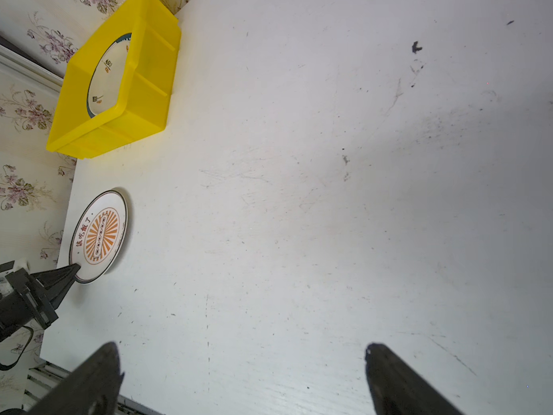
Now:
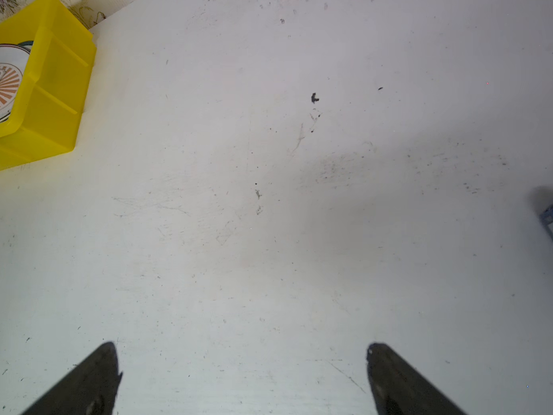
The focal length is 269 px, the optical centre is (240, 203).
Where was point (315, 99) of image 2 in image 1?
[416, 49]
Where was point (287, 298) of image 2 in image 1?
[378, 268]
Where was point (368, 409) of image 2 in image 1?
[479, 392]
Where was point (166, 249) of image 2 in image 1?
[250, 216]
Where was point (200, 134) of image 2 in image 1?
[282, 102]
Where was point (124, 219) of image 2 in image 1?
[210, 189]
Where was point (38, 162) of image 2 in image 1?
[136, 142]
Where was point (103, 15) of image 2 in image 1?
out of view
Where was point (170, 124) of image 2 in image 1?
[251, 96]
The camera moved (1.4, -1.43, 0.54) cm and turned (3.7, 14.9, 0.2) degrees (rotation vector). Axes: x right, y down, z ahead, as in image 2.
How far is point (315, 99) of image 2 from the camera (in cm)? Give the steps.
Match in image 1: (416, 49)
Lens distortion: small, but non-square pixels can throw off triangulation
Depth by eye ≈ 29.6 cm
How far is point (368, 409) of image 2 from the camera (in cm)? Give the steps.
Match in image 1: (479, 392)
Lens distortion: small, but non-square pixels can throw off triangulation
Depth by eye ≈ 20.5 cm
